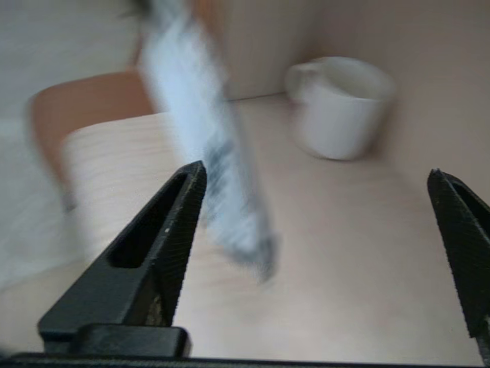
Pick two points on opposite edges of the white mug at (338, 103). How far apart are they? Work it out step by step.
True size ≈ 12.4 cm
Edge pixels: (332, 159), (343, 57)
Apparent size = √((343 - 332)² + (159 - 57)²) = 103 px
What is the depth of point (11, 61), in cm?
164.2
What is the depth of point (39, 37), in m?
1.819
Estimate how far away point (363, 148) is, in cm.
42.6
